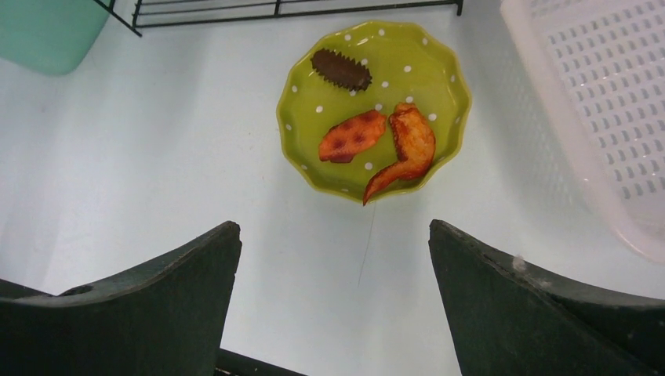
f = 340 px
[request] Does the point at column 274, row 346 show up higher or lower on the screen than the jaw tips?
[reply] The point at column 274, row 346 is lower in the camera image.
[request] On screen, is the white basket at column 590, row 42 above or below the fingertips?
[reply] In the camera image, the white basket at column 590, row 42 is above the fingertips.
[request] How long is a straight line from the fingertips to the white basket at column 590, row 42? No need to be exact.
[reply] Distance is 330 mm.
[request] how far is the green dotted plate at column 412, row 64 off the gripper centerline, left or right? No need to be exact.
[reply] Probably 80 mm right.
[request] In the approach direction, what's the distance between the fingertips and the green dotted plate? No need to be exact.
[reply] 240 mm in the pointing direction.
